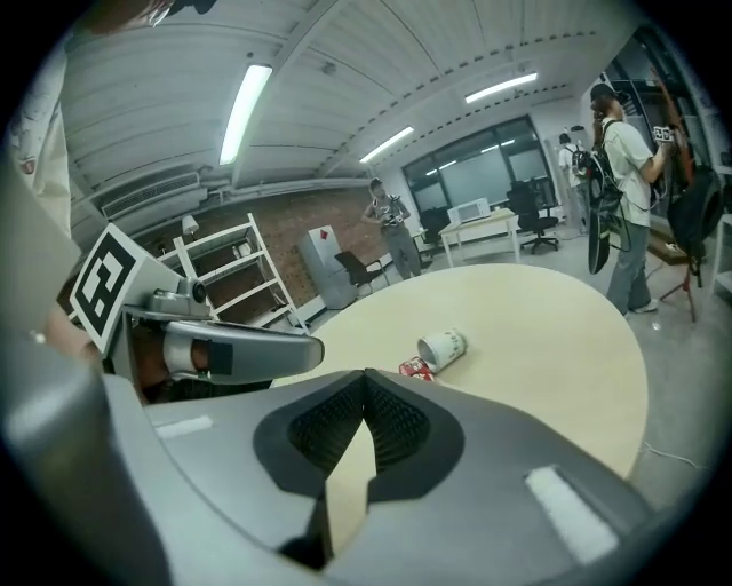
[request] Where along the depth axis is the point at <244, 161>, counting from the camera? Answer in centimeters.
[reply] Around 191.6 cm.
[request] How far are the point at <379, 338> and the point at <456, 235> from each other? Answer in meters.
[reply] Around 3.066 m.
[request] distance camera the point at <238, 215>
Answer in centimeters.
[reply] Around 241.7 cm.
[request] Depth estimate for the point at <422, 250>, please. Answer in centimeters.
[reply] Around 465.2 cm.
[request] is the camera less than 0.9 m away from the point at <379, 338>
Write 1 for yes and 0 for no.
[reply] 1
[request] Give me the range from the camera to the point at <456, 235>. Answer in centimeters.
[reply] Around 289.8 cm.
